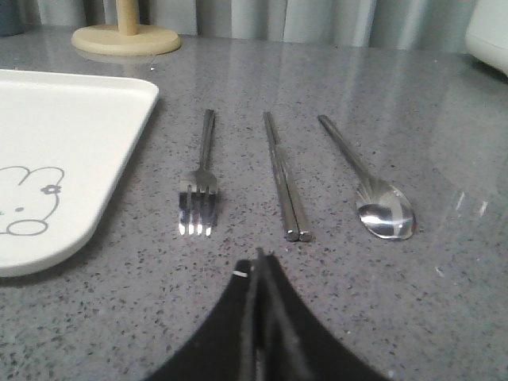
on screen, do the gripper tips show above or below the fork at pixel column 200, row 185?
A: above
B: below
B
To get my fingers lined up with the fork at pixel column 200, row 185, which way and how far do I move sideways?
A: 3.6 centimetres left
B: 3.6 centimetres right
A
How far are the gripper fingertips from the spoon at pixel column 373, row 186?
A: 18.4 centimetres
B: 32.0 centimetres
A
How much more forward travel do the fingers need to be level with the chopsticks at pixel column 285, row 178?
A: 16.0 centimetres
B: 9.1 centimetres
A
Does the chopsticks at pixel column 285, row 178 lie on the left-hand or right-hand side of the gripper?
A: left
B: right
B
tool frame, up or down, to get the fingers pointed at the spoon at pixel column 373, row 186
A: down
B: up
A
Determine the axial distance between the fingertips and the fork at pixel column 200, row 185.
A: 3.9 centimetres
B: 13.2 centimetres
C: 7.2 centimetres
B
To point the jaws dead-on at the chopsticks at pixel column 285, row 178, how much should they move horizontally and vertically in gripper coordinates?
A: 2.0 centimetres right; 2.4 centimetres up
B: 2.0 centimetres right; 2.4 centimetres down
B
